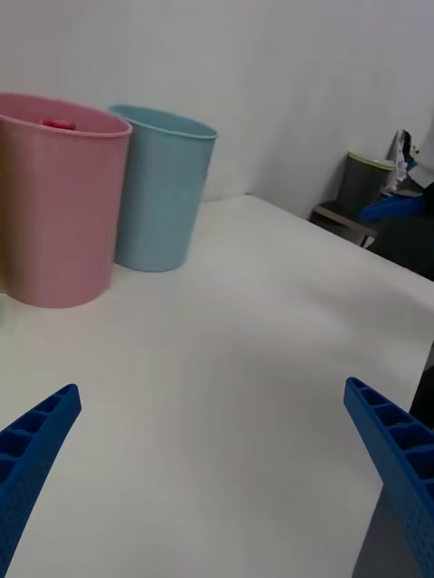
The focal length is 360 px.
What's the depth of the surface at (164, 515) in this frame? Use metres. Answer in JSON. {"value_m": 0.280}
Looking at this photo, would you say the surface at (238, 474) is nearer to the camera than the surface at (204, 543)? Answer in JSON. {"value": false}
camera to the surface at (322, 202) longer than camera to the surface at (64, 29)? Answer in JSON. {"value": true}
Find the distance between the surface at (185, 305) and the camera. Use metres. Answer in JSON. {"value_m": 0.533}
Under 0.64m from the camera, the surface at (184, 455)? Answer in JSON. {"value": true}
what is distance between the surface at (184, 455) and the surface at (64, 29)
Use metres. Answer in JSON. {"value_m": 0.561}
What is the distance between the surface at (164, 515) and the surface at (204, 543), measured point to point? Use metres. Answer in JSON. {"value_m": 0.038}
